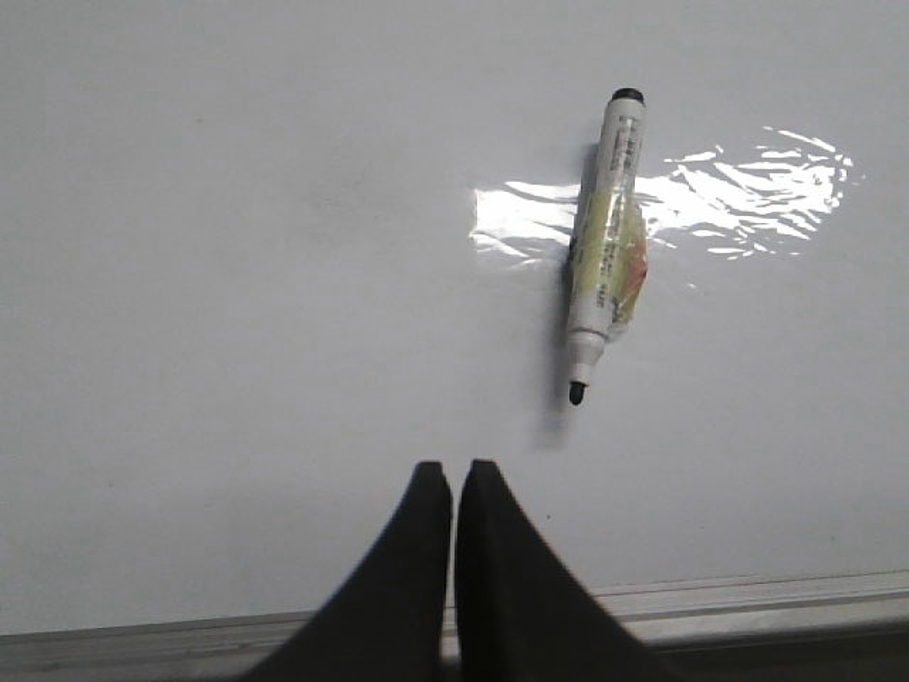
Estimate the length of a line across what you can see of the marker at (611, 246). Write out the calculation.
True size: about 2.8 cm
Edge pixels: (575, 244), (645, 248)
Size in pixels = sqrt((645 - 575)^2 + (248 - 244)^2) = 70 px
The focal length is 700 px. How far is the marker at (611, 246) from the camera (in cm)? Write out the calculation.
Depth = focal length * true size / size in pixels = 700 * 2.8 / 70 = 28.0 cm
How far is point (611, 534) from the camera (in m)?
0.246
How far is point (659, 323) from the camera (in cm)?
27.4
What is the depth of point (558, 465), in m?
0.254
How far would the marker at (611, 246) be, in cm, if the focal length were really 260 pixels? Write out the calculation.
Depth = focal length * true size / size in pixels = 260 * 2.8 / 70 = 10.4 cm
